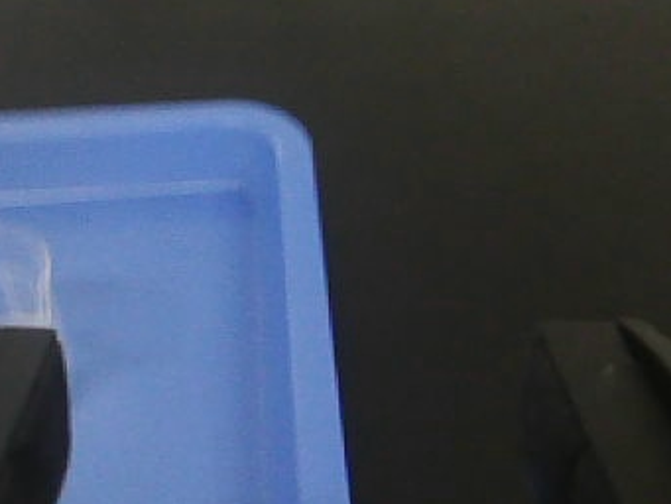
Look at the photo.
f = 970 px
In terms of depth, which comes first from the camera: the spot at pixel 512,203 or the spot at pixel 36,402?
the spot at pixel 36,402

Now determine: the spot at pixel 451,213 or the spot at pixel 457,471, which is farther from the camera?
the spot at pixel 451,213

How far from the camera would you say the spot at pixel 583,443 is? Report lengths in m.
around 0.097m

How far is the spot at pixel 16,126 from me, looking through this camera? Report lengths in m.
around 0.401m

